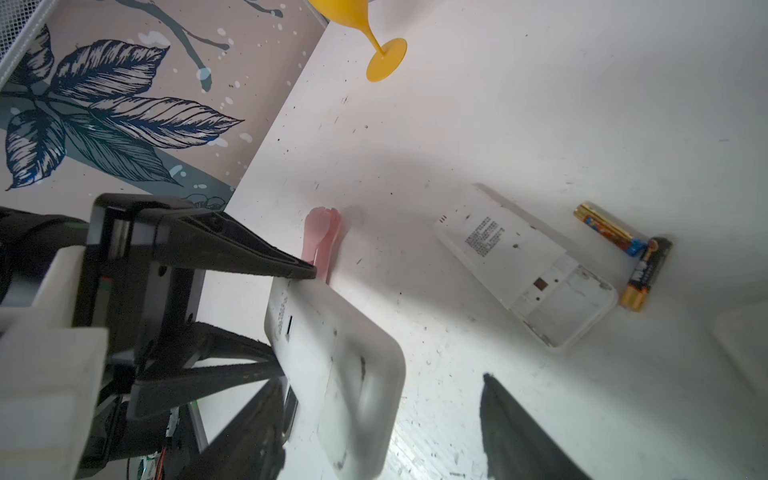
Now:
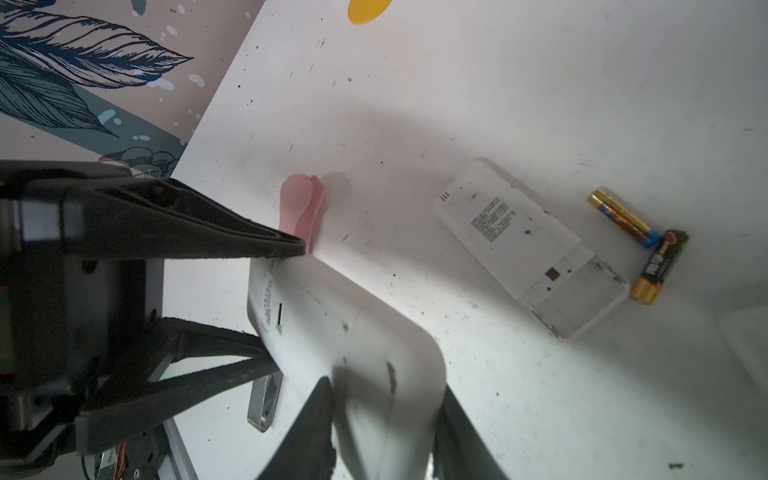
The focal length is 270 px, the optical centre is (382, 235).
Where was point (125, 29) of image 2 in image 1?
[195, 103]
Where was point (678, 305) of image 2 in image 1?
[669, 311]
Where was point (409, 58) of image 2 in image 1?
[415, 105]
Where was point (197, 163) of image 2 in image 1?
[242, 204]
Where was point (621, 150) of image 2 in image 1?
[603, 168]
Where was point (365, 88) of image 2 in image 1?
[379, 133]
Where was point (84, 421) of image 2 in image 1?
[137, 388]
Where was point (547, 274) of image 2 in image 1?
[535, 284]
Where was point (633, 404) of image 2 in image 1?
[629, 414]
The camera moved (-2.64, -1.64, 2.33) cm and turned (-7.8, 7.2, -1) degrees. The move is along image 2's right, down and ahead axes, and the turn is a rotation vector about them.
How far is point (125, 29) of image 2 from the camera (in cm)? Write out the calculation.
Match in image 1: (195, 103)
Lens distortion: small, but non-square pixels can throw off triangulation
Estimated depth: about 43.9 cm
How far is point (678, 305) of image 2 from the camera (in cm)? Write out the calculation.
Match in image 1: (669, 311)
Lens distortion: small
Corrected for the turn = (669, 311) rotated by (7.8, -7.2, 1) degrees = (598, 270)
Parallax in x = 598 - 678 = -80 px
Pixels from centre = 598 - 382 = 216 px
Depth = (focal length * move right - pixels from centre * move ahead) / parallax = (270 * (-2.64) - 216 * 2.33) / (-80) = (-712.8 - 503.28) / (-80) = -1216.08 / (-80) = 15.2 cm
